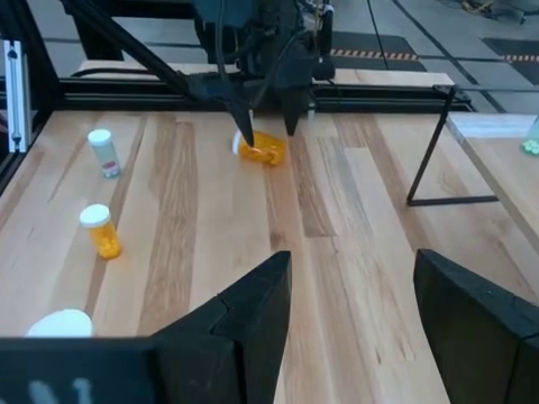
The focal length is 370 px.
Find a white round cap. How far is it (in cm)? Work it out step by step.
Location: (66, 323)
Edges: (35, 323), (91, 323)
Apparent size = 91 - 35 = 56 px
Actual size ≈ 4.0 cm
Depth = focal length * actual size / apparent size = 370 * 4.0 / 56 = 26.4 cm
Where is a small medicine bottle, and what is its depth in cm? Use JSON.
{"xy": [94, 218], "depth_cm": 35.8}
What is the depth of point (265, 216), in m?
0.471
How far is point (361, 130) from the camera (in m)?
0.640
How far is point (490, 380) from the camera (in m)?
0.067
